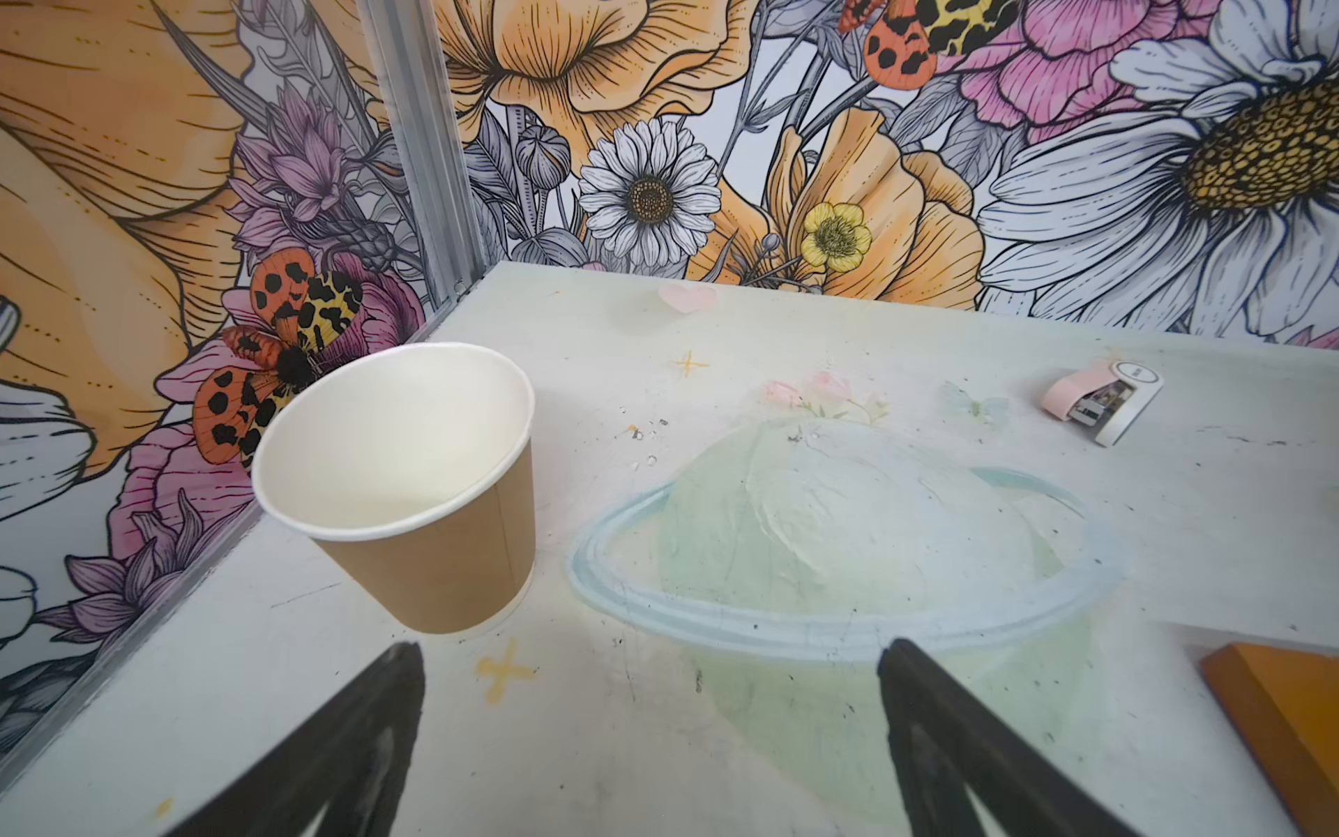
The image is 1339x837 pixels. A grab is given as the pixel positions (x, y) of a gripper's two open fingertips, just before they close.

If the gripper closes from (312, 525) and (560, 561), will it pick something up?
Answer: No

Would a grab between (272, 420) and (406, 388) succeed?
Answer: No

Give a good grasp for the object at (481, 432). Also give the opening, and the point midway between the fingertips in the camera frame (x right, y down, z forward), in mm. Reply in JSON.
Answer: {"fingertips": [[280, 591], [561, 502]], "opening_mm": 90, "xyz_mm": [-76, 45, 162]}

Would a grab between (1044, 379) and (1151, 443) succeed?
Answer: Yes

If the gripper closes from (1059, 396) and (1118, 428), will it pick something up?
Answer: No

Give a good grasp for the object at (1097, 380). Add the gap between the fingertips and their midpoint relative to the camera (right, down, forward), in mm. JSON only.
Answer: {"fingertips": [[1045, 381], [1149, 438]], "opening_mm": 60, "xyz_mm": [286, 3, 305]}

